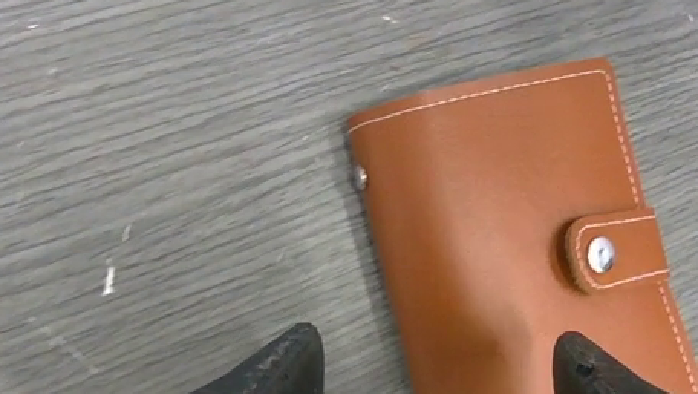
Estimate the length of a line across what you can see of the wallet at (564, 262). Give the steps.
True size ≈ 7.7 cm
Endpoints: (393, 311), (660, 235)
Apparent size = √((660 − 393)² + (311 − 235)²) = 278 px
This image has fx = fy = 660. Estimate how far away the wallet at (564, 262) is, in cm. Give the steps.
Depth = focal length × true size ÷ apparent size = 660 × 7.7 ÷ 278 = 18.3 cm
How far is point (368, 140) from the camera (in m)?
0.17
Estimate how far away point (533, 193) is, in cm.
17.4
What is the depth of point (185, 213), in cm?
16.6
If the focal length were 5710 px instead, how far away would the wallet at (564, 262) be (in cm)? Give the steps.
Depth = focal length × true size ÷ apparent size = 5710 × 7.7 ÷ 278 = 158.2 cm
